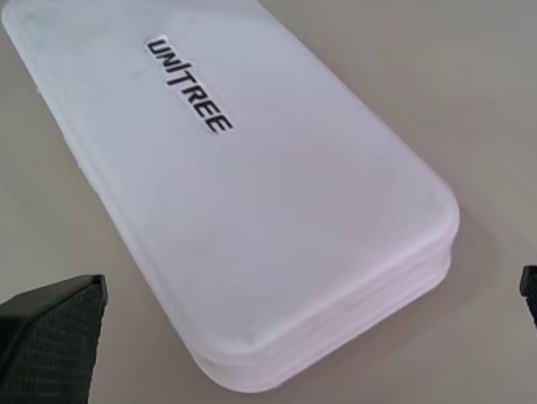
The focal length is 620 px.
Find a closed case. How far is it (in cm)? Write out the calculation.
Location: (228, 157)
Edge pixels: (108, 212), (333, 73)
Apparent size = sqrt((333 - 108)**2 + (212 - 73)**2) = 264 px
Actual size ~ 8.3 cm
Distance from the camera = focal length * actual size / apparent size = 620 * 8.3 / 264 = 19.5 cm
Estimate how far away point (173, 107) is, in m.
0.199
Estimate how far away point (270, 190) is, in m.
0.172
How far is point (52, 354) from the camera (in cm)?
7.8
